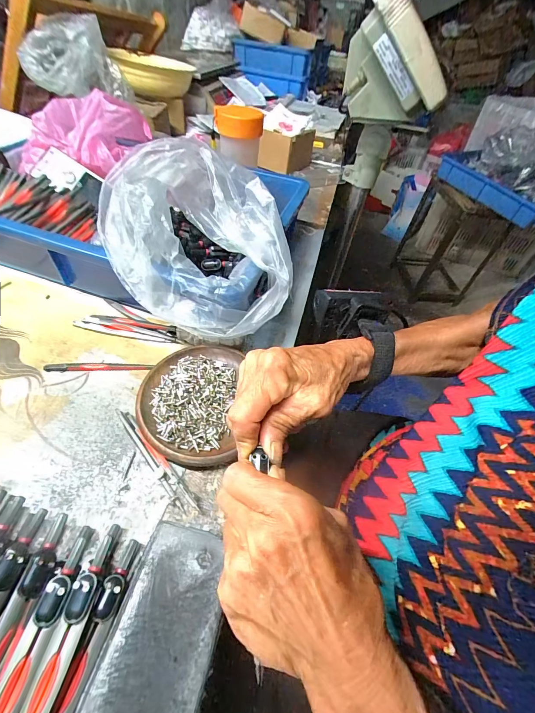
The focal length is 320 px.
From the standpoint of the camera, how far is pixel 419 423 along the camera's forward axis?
256 mm

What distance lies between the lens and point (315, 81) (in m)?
1.196

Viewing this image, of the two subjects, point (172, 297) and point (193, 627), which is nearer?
point (193, 627)

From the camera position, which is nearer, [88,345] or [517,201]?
[88,345]

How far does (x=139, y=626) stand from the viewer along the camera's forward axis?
7.01 inches

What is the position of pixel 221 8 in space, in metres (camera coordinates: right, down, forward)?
(-0.157, -1.155, 1.080)

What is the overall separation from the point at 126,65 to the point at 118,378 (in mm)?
692

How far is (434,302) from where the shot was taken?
157.9 centimetres

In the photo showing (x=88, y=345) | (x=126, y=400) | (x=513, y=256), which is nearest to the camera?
(x=126, y=400)

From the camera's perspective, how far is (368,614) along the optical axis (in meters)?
0.147

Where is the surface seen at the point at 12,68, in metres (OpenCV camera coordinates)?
(-0.528, -0.593, 0.657)

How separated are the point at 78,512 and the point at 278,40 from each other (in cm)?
147.1

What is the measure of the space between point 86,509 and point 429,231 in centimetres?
202.4

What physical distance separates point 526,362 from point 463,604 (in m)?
0.145

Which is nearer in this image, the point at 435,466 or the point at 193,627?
the point at 193,627

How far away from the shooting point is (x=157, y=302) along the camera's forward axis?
0.297 m

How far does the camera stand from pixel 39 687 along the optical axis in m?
0.155

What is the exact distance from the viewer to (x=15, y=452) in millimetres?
245

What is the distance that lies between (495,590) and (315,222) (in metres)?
0.534

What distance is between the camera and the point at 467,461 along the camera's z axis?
0.204m

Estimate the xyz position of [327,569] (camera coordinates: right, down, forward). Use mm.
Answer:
(27, 98, 145)

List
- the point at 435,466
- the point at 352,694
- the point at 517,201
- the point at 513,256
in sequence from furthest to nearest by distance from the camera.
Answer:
the point at 513,256, the point at 517,201, the point at 435,466, the point at 352,694

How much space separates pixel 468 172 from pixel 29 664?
1.583m
